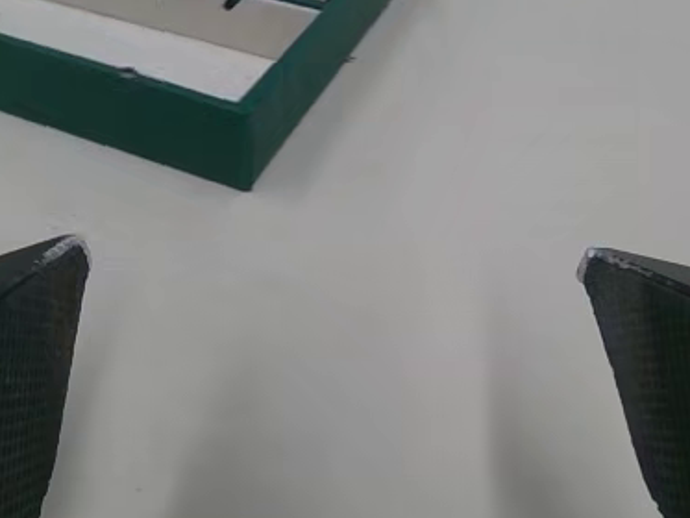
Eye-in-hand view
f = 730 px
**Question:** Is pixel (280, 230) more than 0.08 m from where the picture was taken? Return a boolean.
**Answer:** true

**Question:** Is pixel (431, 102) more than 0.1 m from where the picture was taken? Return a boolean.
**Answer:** true

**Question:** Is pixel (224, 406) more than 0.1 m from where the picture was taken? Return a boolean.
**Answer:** true

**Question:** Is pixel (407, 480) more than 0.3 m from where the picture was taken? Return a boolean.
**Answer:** false

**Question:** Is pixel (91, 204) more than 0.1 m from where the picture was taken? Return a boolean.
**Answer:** true

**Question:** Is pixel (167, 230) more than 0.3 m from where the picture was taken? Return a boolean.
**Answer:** false

